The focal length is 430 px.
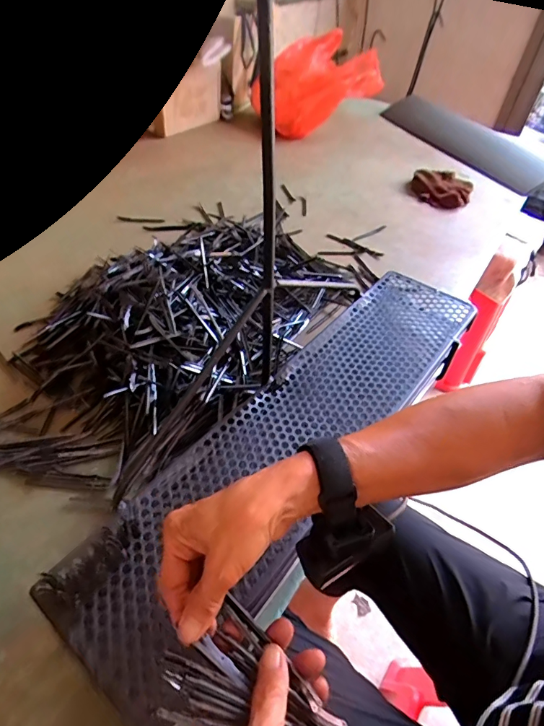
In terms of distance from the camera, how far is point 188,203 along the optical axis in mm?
918

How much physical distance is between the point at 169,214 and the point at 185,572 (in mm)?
762

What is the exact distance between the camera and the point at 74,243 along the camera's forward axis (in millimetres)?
786

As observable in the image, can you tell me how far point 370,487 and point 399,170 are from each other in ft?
3.131

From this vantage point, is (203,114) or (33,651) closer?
(33,651)

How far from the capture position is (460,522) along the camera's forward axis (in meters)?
0.588

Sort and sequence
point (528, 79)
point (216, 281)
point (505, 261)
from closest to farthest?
point (216, 281), point (505, 261), point (528, 79)

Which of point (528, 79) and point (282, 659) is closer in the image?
point (282, 659)

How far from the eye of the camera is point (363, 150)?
44.42 inches

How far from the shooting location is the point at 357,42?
159.0 cm

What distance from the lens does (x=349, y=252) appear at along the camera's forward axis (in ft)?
2.682

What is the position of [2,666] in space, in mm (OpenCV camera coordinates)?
(-236, 265, 373)

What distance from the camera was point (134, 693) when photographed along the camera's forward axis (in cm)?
30.6

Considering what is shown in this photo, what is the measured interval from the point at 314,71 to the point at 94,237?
759 mm

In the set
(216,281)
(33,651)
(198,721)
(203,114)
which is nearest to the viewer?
(198,721)

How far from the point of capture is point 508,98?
1395 mm

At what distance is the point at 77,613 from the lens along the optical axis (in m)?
0.333

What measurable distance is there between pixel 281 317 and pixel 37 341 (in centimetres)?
36.3

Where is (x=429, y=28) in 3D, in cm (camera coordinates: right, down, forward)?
(49.8, -105.7, 134.8)

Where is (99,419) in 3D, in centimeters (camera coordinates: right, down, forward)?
(-21.9, 7.2, 54.3)

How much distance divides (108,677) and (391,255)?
2.423 ft

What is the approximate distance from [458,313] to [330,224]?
0.388m

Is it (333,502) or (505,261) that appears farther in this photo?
(505,261)
